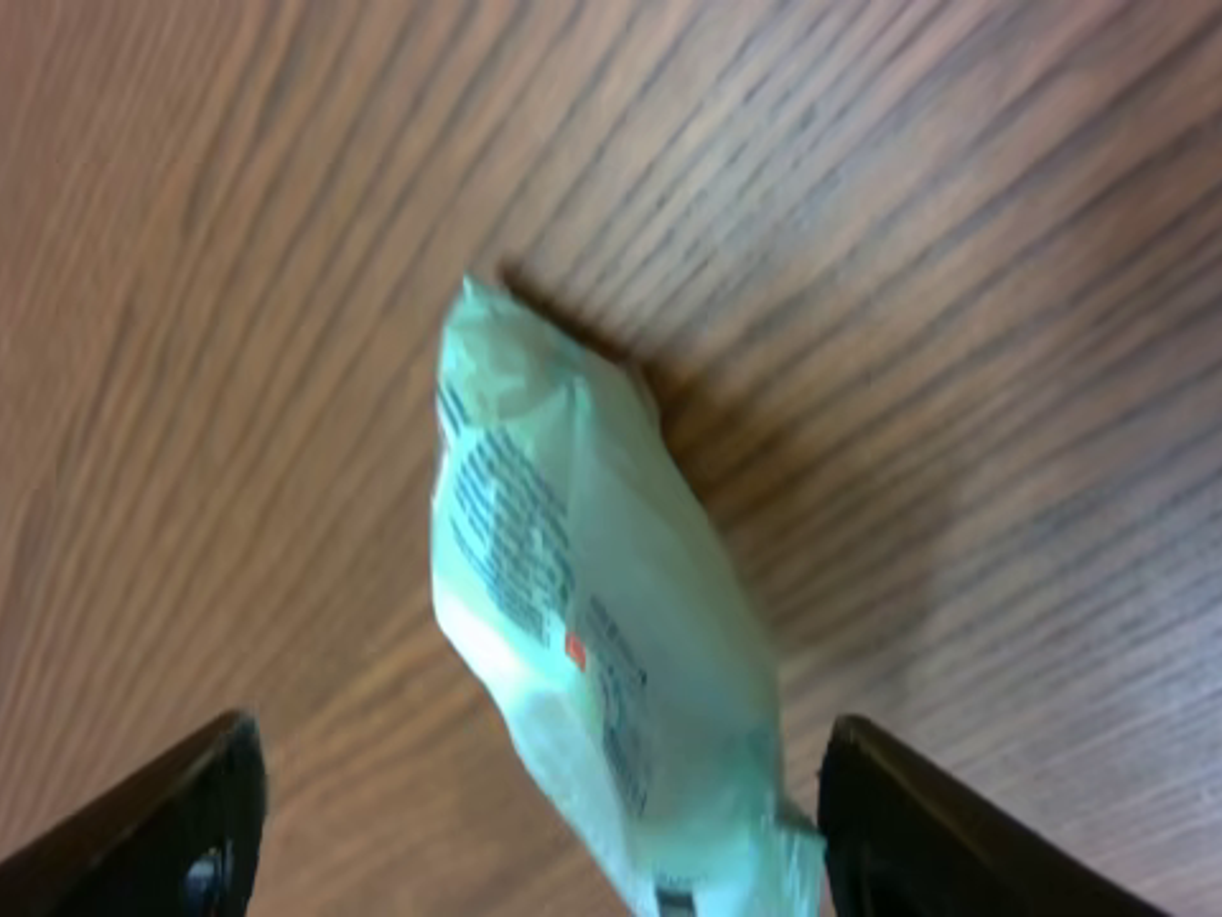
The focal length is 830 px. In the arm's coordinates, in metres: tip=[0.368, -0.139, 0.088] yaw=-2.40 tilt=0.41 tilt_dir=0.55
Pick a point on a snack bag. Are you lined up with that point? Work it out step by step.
Snack bag: at (599, 622)
Going straight down, the gripper lands at: (660, 564)
Gap right in the picture ≈ -0.007 m
Gap up in the picture ≈ -0.007 m
Picture right, in the arm's axes = (cos(yaw), sin(yaw)) = (cos(-2.40), sin(-2.40)) = (-0.737, -0.675)
Picture up, in the arm's axes = (-sin(yaw), cos(yaw)) = (0.675, -0.737)
Move = gap right · picture right + gap up · picture up = -0.007 · (-0.737, -0.675) + (-0.007) · (0.675, -0.737) = (0.000, 0.010) m
Target = tip + move = (0.368, -0.139) + (0.000, 0.010) = (0.368, -0.129) m
Length of the move = √(0.000² + 0.010²) = 0.010 m
Lined up (within 0.02 m)? 0.010 < 0.02, so yes
